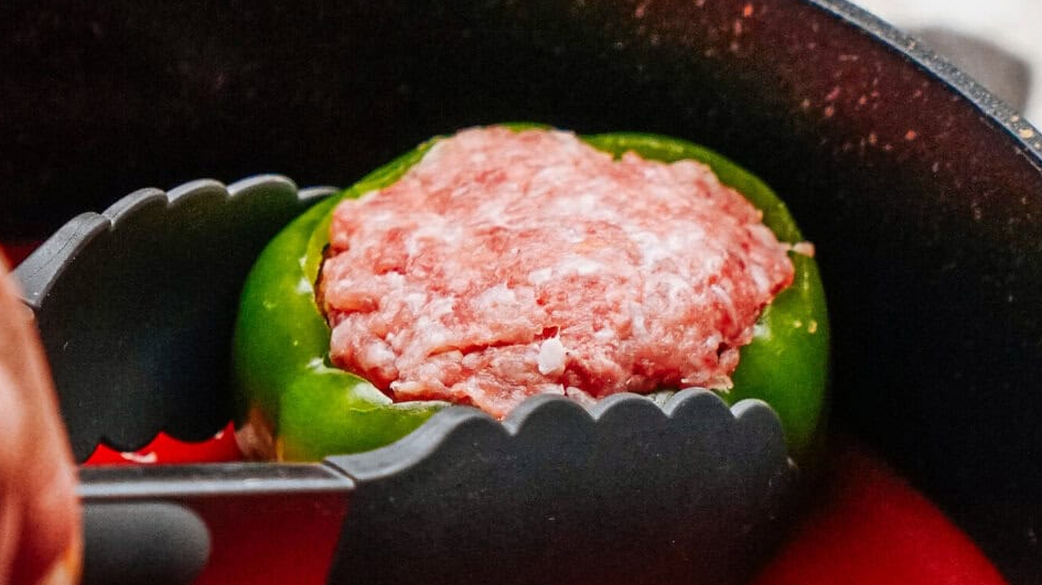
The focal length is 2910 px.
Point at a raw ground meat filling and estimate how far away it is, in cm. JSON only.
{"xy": [544, 273], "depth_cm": 41.3}
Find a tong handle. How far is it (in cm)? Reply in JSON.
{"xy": [208, 535], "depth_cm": 36.8}
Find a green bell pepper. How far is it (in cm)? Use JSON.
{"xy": [371, 419], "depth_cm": 41.4}
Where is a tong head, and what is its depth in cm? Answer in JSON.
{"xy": [556, 531], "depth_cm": 40.7}
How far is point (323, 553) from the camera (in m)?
0.389
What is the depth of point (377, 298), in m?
0.422
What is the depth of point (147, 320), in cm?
44.1
